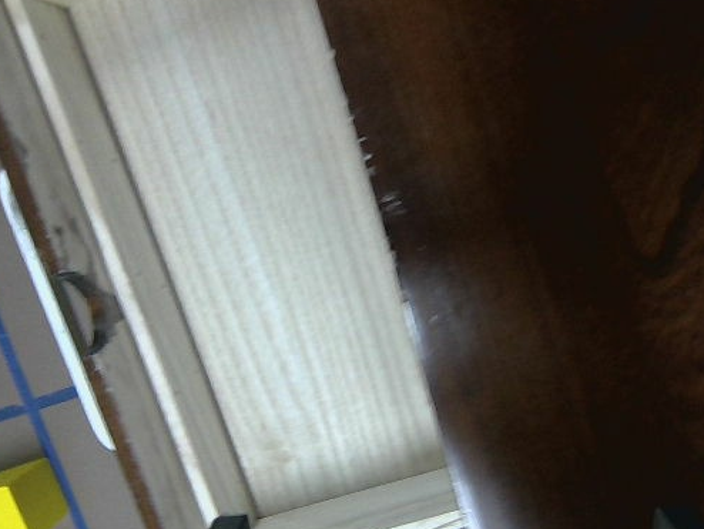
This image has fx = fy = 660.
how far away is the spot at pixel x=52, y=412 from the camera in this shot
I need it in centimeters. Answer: 52.2 centimeters.
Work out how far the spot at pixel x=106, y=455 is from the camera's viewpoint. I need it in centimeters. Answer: 51.8 centimeters.
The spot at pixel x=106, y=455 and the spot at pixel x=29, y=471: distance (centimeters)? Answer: 5.5 centimeters.
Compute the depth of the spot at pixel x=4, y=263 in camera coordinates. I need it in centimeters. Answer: 50.7 centimeters.
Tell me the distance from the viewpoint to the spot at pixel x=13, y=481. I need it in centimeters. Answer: 49.5 centimeters.
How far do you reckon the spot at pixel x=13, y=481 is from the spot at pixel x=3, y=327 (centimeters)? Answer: 11.4 centimeters.
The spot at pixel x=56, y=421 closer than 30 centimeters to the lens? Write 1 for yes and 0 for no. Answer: 0
